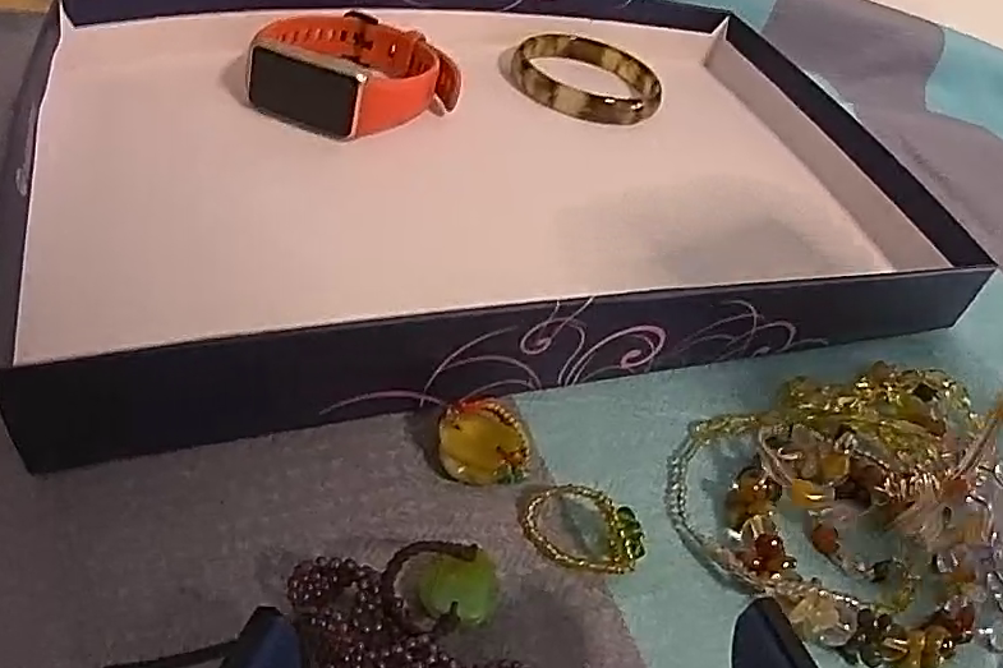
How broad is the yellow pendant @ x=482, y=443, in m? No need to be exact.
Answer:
Best guess: 0.02 metres.
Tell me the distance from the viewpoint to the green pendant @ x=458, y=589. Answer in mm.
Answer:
That's 145 millimetres.
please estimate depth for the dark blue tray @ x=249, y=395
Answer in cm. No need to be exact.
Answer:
That's 15 centimetres.
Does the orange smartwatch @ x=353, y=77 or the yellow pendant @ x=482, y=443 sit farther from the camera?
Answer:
The orange smartwatch.
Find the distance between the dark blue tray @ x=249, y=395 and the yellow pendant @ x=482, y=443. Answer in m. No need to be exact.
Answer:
Approximately 0.05 metres.
